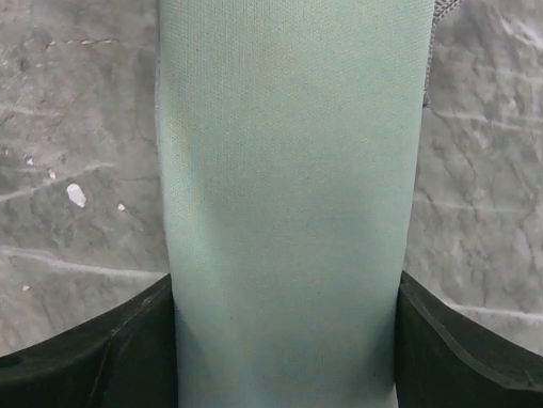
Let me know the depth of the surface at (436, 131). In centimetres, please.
17 cm from the camera.
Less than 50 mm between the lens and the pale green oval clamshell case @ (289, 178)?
No
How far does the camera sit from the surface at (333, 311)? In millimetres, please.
112 mm from the camera.
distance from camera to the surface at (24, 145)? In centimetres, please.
The surface at (24, 145) sits about 16 cm away.
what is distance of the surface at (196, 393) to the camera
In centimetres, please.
12 cm, roughly.
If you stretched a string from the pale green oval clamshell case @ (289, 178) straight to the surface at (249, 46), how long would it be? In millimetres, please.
It's about 30 mm.
